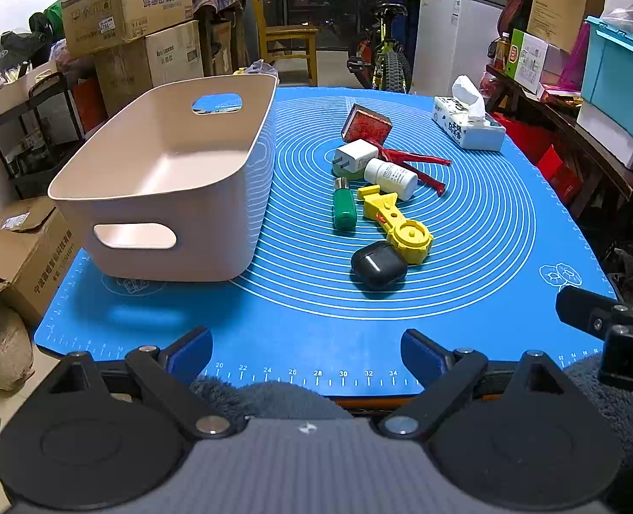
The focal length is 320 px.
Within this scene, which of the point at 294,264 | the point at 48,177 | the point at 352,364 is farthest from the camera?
the point at 48,177

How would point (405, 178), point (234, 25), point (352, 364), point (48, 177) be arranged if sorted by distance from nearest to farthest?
point (352, 364)
point (405, 178)
point (48, 177)
point (234, 25)

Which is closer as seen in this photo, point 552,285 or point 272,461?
point 272,461

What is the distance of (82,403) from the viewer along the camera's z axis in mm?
54

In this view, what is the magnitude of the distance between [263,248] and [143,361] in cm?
24.7

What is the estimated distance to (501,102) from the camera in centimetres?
114.6

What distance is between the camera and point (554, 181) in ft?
2.560

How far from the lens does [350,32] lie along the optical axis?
103.78 inches

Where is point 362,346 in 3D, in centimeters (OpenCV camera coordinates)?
(3.7, 7.3, 25.1)

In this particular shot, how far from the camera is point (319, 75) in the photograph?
2.160 m

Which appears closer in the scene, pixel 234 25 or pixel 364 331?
pixel 364 331

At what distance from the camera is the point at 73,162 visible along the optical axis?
0.798 ft

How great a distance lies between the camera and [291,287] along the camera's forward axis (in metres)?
0.292

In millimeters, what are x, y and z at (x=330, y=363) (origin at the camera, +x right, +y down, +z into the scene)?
(11, 83, 241)

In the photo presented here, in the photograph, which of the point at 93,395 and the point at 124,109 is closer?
the point at 93,395

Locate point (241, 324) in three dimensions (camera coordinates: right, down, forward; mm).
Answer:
(-64, 58, 263)

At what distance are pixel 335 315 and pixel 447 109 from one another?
0.455 meters

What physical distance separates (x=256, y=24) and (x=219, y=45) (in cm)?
60.2

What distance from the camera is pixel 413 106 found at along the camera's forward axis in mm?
620

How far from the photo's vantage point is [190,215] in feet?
0.707

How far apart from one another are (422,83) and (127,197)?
200.2 cm

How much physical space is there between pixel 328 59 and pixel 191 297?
2907 millimetres

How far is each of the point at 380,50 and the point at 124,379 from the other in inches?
55.65
